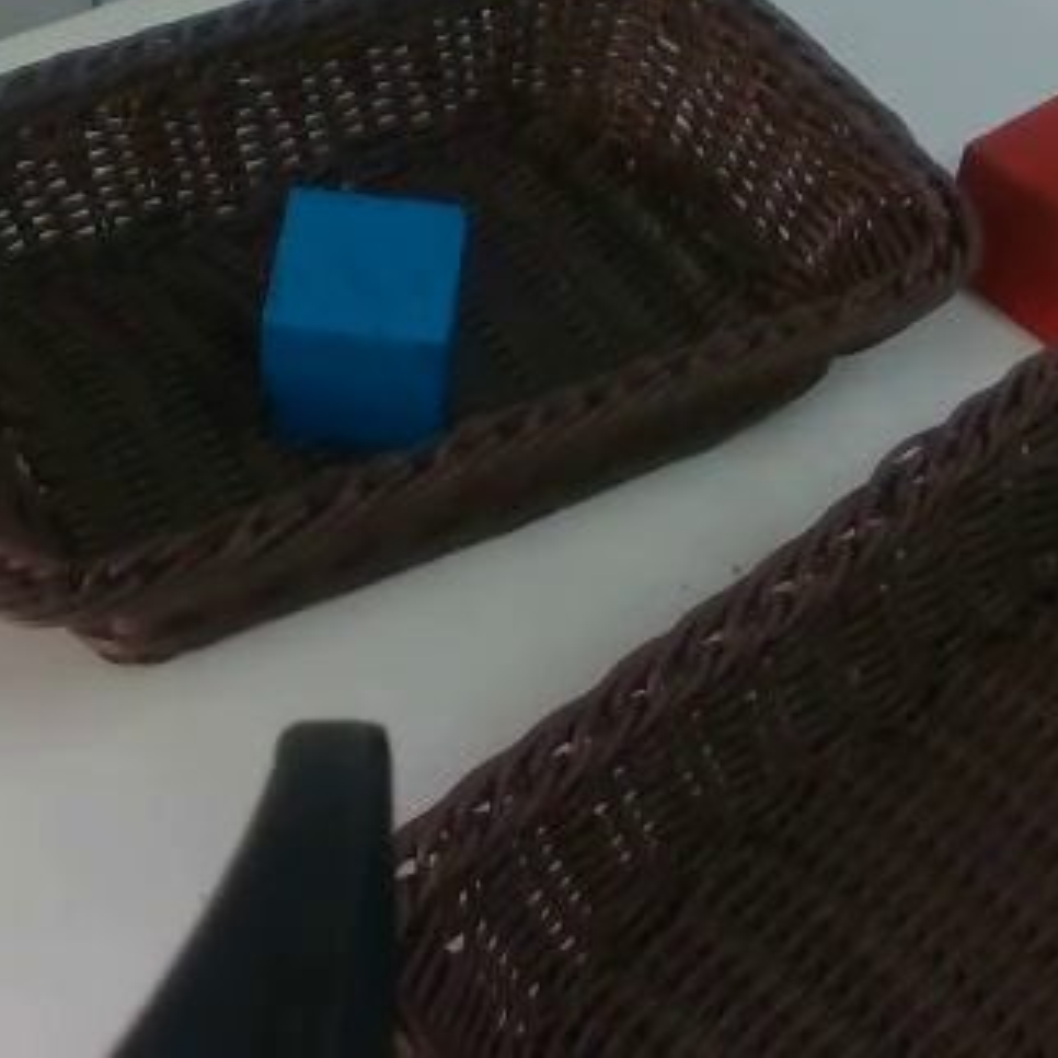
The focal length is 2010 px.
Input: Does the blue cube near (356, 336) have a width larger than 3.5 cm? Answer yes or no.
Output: yes
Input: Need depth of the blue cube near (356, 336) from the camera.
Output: approx. 0.519 m
